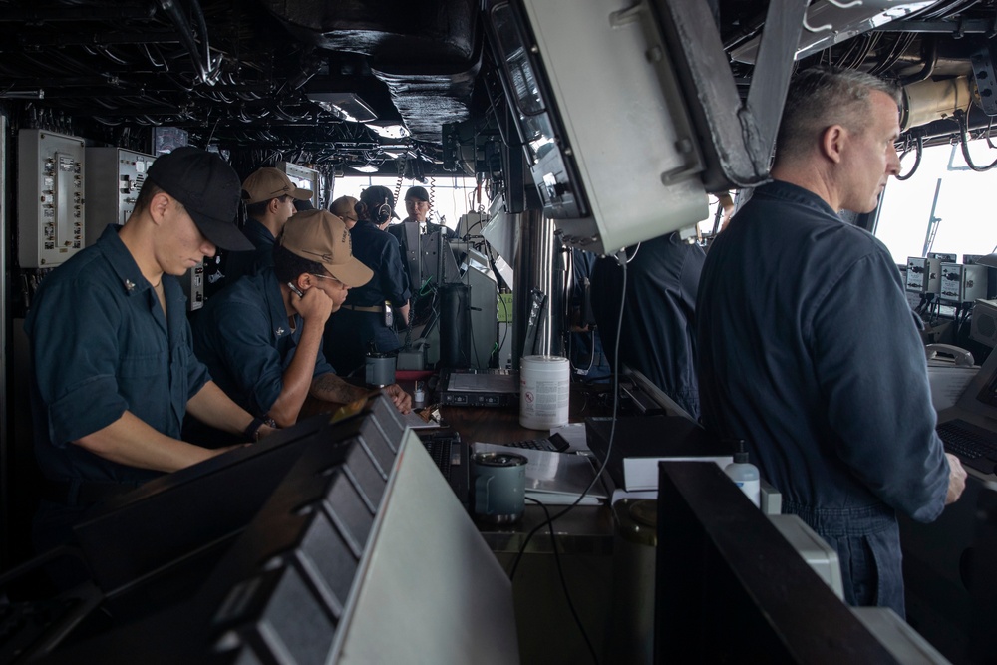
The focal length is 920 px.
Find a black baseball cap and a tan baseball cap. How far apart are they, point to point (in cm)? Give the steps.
Black baseball cap: pixel (203, 192), depth ≈ 177.2 cm
Tan baseball cap: pixel (325, 245), depth ≈ 232.2 cm
Difference in the image plane ≈ 14.1 cm
Depth difference = 232.2 - 177.2 = 55.0 cm
Straight-line distance = sqrt(difference in the image plane^2 + depth difference^2) = sqrt(14.1^2 + 55.0^2) = 56.8 cm
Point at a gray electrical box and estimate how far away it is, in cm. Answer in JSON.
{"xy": [49, 197], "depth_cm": 309.7}
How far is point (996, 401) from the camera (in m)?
2.434
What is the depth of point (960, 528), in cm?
225.1
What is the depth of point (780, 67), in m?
1.419
